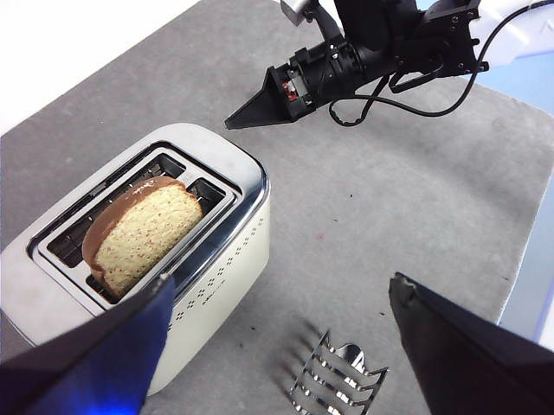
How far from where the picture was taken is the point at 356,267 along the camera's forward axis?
1.780 ft

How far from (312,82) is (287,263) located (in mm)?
252

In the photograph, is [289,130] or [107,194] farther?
[289,130]

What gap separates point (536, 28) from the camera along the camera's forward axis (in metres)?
0.342

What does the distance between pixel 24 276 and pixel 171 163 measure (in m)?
0.165

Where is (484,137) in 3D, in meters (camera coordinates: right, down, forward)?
(0.347, -0.123, 0.683)

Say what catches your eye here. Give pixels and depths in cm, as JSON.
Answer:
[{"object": "rack", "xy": [333, 380], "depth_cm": 46.2}]

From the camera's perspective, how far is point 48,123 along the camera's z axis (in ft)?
2.168

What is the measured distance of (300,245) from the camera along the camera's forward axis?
0.560m

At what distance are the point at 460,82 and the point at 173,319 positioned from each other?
0.694 meters

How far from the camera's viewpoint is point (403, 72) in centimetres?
39.1

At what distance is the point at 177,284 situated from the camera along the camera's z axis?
0.333m

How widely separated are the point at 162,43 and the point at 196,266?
61.7cm

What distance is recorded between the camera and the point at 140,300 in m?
0.109

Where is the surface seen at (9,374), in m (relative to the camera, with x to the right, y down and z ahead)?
(-0.043, 0.026, 0.061)

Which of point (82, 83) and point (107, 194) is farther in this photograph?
point (82, 83)

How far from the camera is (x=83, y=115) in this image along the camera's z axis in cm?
67.5

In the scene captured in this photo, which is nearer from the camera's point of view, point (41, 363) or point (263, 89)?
point (41, 363)
